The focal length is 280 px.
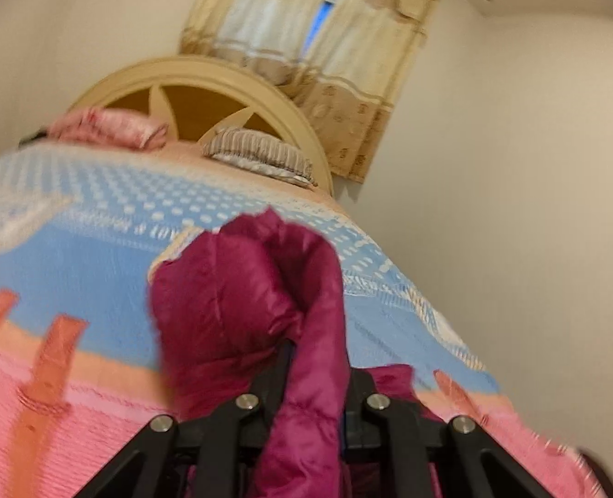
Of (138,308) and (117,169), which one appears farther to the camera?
(117,169)

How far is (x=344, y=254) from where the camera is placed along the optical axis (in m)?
0.771

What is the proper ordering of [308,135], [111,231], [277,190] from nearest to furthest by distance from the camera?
1. [111,231]
2. [277,190]
3. [308,135]

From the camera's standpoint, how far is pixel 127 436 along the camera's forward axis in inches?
6.34

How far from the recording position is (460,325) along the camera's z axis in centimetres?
138.3

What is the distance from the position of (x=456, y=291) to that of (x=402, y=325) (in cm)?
116.4

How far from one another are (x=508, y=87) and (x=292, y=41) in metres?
1.390

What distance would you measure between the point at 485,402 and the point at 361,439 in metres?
0.508

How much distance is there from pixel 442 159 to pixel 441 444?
6.796 ft

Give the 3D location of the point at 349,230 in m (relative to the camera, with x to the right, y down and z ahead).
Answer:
(0.154, -0.068, 1.010)

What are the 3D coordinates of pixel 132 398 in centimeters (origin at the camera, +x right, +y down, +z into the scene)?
(-16.3, 13.4, 19.7)

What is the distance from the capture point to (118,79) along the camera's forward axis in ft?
3.689

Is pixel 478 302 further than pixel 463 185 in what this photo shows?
No

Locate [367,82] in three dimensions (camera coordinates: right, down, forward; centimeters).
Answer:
(38.5, -109.2, 156.9)

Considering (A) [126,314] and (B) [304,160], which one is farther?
(B) [304,160]

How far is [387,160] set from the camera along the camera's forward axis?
1900 mm

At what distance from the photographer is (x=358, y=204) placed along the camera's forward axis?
2016mm

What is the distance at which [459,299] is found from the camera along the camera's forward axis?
1433mm

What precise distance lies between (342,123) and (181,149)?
0.984 m

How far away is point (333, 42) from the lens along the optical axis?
1404mm

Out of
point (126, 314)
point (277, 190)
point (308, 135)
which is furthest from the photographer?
point (308, 135)

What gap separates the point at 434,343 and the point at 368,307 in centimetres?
16.3

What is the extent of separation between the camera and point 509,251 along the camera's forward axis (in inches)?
46.53
